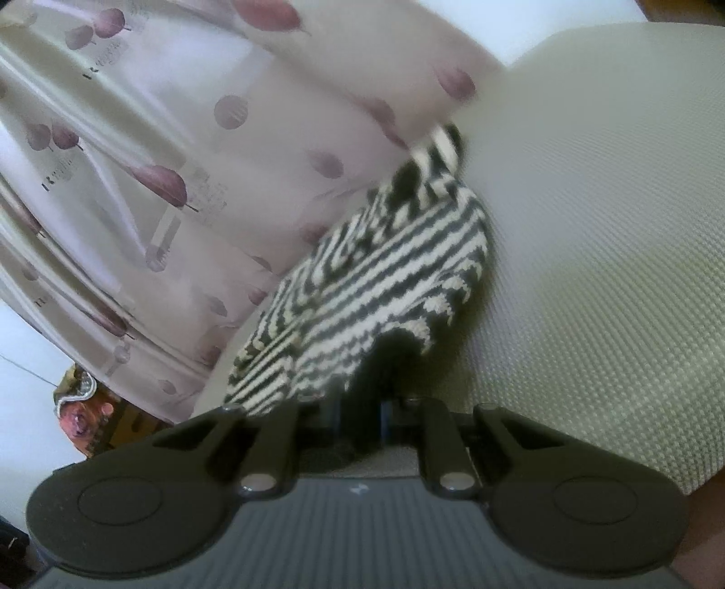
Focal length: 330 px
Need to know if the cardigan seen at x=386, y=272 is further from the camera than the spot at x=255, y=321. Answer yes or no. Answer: no
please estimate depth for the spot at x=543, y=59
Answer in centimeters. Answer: 35.7 cm
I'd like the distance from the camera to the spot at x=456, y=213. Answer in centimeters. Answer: 27.4 cm
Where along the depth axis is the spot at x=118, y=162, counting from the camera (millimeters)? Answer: 588 mm
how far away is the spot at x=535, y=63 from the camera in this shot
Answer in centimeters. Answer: 37.4 cm
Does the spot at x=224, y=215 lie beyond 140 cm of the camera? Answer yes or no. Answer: no
